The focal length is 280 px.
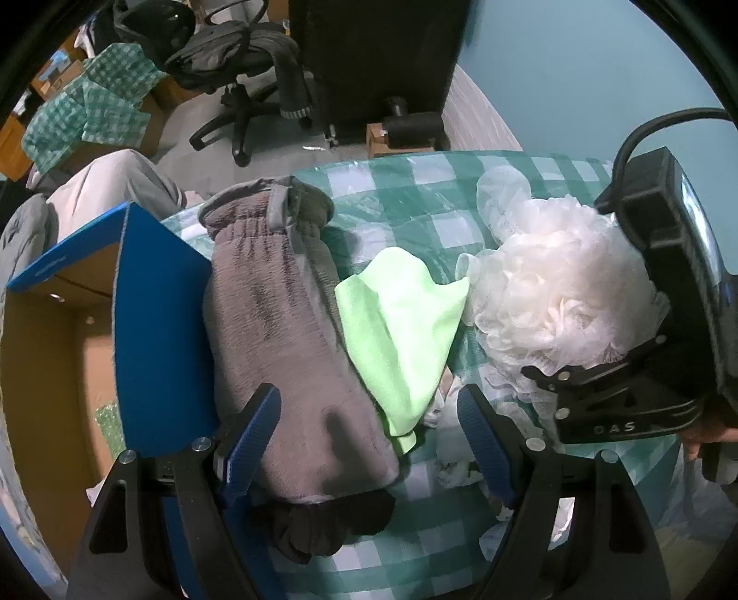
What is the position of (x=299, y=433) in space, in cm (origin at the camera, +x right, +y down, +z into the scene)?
(-3.9, 7.1, 15.0)

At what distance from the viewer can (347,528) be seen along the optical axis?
0.454 ft

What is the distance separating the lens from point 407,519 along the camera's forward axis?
16.6cm

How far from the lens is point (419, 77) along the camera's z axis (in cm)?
71.3

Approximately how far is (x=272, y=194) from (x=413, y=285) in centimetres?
10.4

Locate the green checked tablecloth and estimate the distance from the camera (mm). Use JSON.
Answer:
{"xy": [415, 194], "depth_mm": 213}

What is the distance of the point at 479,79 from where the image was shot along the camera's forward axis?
59.7 cm

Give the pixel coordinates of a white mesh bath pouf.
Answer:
(554,296)

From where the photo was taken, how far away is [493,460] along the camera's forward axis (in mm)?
71

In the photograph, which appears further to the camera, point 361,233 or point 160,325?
point 361,233

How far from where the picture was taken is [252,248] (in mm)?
150

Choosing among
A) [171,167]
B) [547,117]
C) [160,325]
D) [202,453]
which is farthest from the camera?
[171,167]

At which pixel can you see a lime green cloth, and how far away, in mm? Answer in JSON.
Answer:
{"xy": [401, 323], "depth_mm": 171}

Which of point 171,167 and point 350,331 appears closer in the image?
point 350,331

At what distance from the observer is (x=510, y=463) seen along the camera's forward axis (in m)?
0.06

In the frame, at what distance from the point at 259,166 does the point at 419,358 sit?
1.18 metres

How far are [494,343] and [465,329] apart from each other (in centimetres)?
3.7

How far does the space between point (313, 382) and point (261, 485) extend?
3.20 inches

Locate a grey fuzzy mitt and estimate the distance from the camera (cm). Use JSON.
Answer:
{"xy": [282, 333], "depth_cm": 15.5}

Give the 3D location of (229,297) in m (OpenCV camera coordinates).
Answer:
(-0.075, -0.007, 0.143)

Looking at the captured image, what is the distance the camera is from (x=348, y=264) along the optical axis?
0.20 meters
